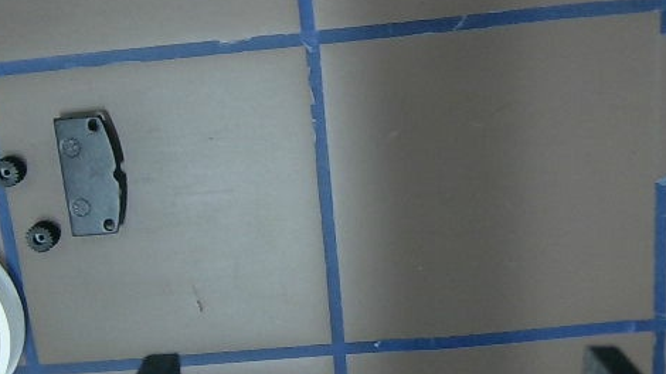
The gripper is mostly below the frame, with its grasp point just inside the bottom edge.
Compute the depth of the small black toothed bearing gear located at (43,235) in camera coordinates. In meters, please. Format: JSON
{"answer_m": 0.486}

Does the small black toothed bearing gear located at (43,235) lie left or right of the jaws? Format: JSON
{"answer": "left"}

